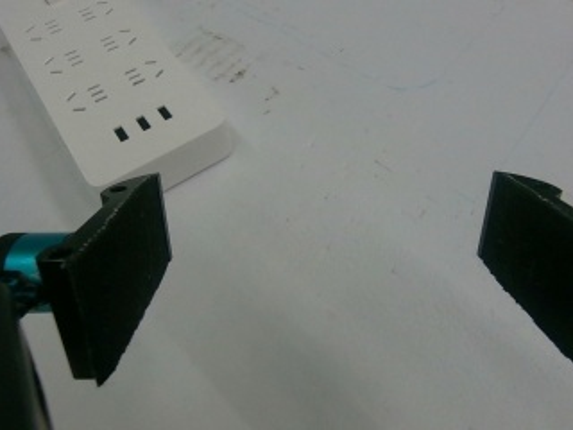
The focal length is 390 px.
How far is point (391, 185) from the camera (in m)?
0.241
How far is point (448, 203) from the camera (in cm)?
23.4
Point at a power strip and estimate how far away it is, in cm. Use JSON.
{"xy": [136, 117], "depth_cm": 23.0}
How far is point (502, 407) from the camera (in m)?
0.177
